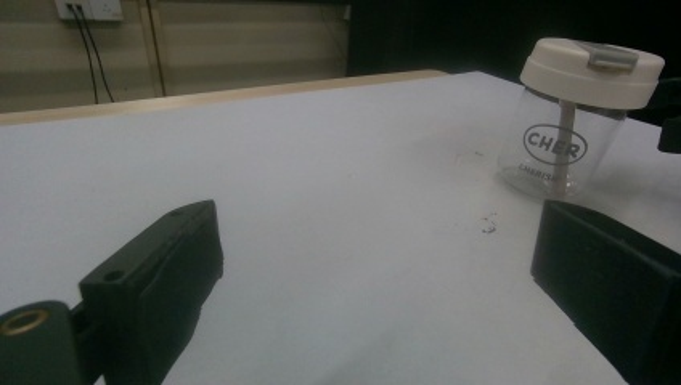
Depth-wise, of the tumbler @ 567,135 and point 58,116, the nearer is the tumbler @ 567,135.
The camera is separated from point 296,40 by 1598 millimetres.
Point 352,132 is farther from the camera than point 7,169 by 112 millimetres.
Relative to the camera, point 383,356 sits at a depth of 158 millimetres.
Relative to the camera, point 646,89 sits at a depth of 229 millimetres.
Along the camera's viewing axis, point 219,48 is 1419 millimetres out.
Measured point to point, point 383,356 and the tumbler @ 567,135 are 211 millimetres apart.
